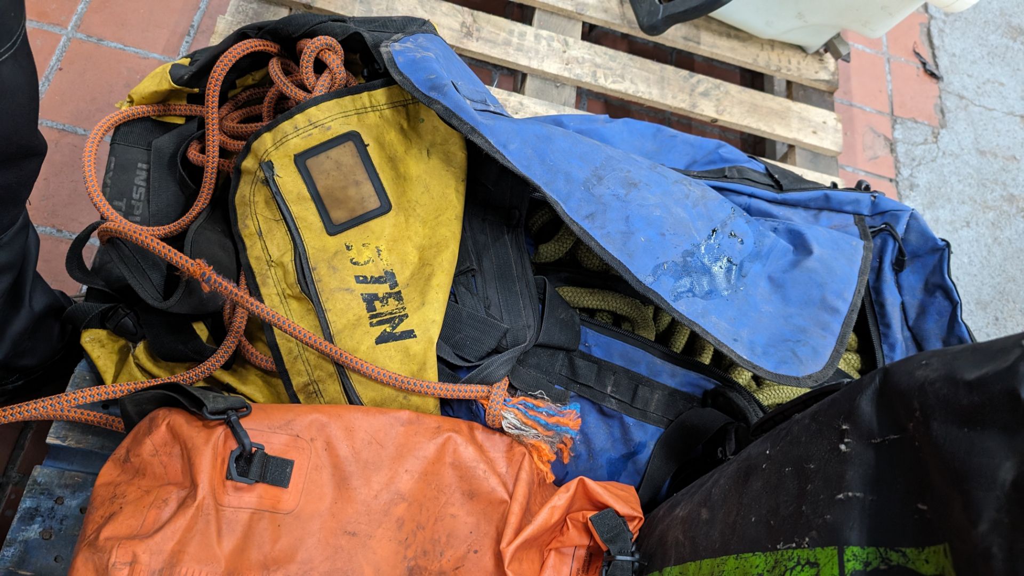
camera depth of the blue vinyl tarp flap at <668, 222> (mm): 847
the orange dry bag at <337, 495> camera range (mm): 766
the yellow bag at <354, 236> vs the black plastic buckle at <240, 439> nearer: black plastic buckle
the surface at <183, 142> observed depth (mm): 989
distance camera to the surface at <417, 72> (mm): 866
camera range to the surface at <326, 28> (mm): 937
